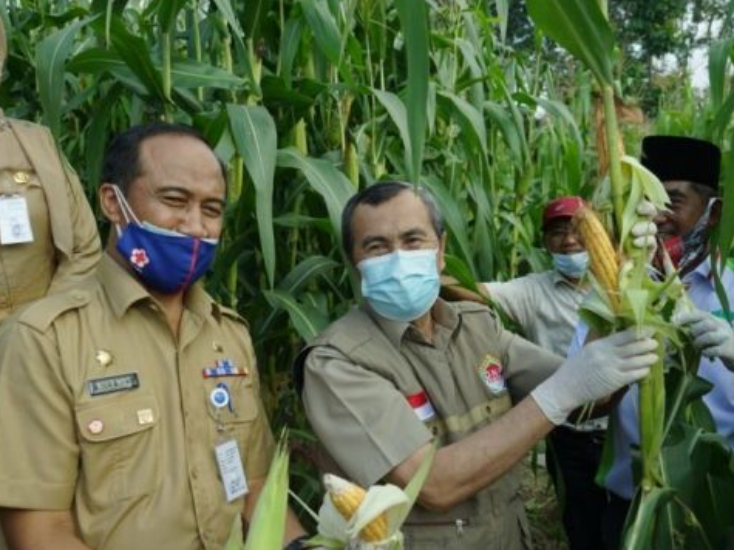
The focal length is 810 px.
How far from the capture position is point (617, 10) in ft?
102

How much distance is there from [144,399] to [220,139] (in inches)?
36.1

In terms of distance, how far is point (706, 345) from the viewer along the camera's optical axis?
156 cm

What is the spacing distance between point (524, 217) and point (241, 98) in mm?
2265

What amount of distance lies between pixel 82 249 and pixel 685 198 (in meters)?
1.67

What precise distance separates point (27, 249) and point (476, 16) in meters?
2.36

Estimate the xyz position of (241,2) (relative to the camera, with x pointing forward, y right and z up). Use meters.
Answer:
(2.48, -0.39, 0.84)

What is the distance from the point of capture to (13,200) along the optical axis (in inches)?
86.2

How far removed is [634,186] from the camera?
4.08 ft

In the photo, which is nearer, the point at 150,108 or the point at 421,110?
the point at 421,110

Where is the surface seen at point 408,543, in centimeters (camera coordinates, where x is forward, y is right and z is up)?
(171, 9, -57)

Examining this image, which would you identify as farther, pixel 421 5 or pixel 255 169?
pixel 255 169

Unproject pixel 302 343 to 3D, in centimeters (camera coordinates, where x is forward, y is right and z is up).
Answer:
(267, -22, -23)

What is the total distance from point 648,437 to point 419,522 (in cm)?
56

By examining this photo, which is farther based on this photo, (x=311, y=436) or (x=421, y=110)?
(x=311, y=436)

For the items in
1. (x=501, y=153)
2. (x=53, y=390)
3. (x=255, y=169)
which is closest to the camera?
(x=53, y=390)

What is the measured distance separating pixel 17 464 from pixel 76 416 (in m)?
0.12

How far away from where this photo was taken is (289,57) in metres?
2.34

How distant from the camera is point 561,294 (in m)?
2.99

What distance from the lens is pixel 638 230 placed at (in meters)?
1.24

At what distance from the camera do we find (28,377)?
140cm

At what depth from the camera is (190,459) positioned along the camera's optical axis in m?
1.55

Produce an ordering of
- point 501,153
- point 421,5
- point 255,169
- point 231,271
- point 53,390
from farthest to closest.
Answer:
point 501,153 → point 231,271 → point 255,169 → point 53,390 → point 421,5
